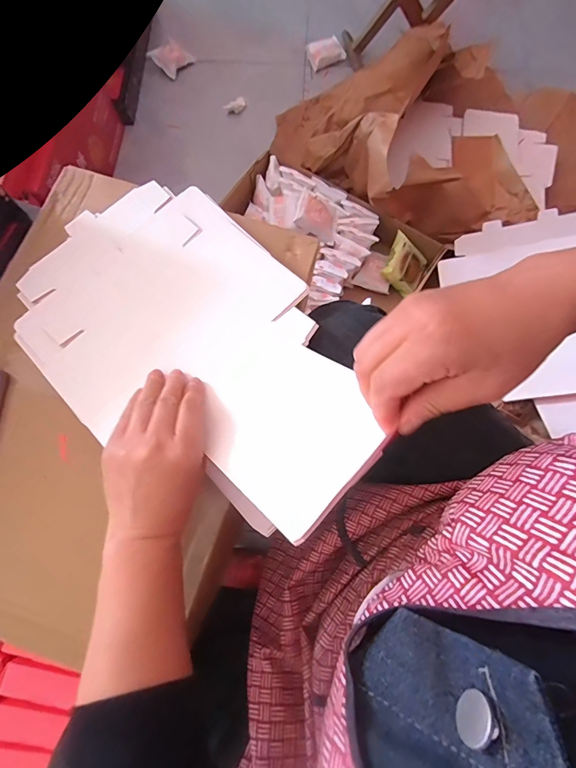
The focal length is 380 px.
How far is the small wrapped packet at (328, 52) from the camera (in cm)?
102.4
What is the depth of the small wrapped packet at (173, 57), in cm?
102.4
